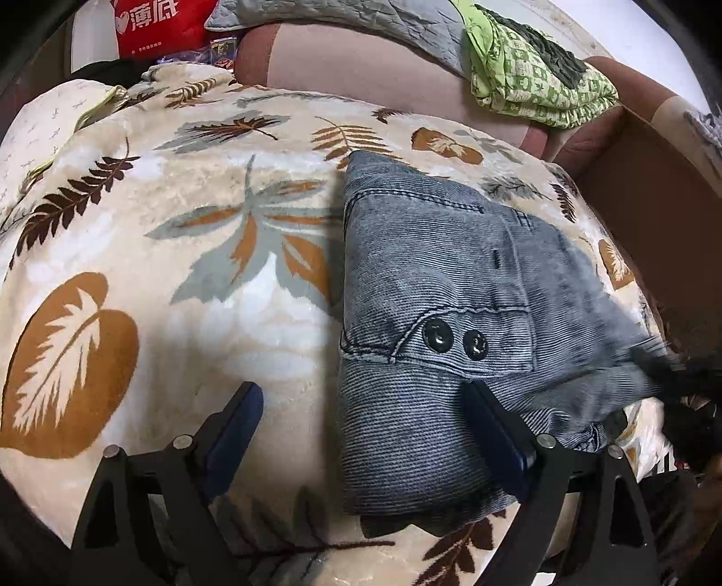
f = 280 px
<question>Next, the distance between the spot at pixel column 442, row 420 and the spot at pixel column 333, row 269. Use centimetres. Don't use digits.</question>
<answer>Twelve centimetres</answer>
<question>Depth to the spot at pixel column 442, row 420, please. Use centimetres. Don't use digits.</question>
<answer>Nine centimetres</answer>
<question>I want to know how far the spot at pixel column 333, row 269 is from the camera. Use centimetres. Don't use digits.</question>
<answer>Seventeen centimetres</answer>
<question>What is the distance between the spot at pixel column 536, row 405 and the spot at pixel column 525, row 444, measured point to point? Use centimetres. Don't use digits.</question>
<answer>Four centimetres</answer>
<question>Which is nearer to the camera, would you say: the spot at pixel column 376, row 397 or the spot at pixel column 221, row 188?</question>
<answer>The spot at pixel column 376, row 397</answer>
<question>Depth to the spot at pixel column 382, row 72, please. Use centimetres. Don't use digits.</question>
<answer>Forty-three centimetres</answer>
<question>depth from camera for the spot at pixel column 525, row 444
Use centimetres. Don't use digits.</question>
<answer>Six centimetres</answer>
